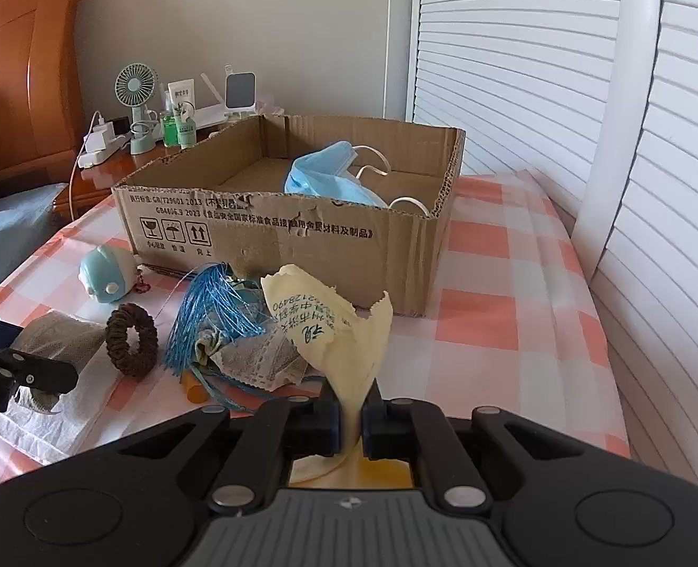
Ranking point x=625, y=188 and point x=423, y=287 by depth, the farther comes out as point x=625, y=188.
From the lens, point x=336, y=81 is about 0.95 metres away.
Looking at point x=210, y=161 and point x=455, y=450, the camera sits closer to point x=455, y=450.
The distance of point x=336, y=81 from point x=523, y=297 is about 0.89 metres.
